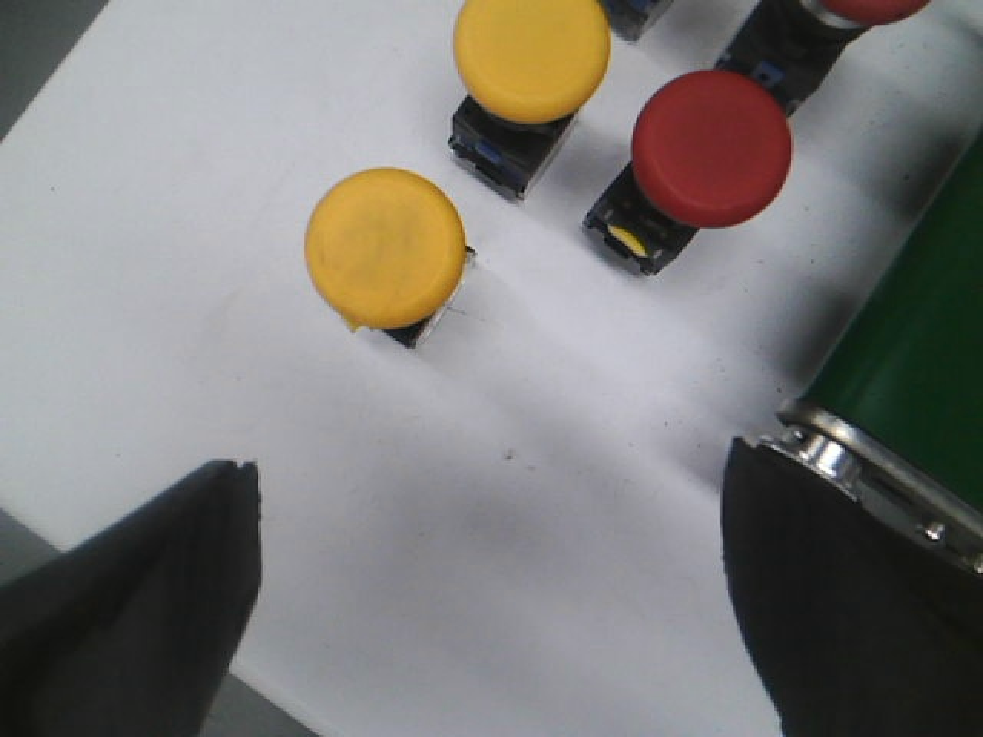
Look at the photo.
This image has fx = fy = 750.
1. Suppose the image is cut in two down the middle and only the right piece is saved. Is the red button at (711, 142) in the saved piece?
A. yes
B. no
A.
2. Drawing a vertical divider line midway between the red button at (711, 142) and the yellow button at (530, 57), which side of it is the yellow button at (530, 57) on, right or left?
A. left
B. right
A.
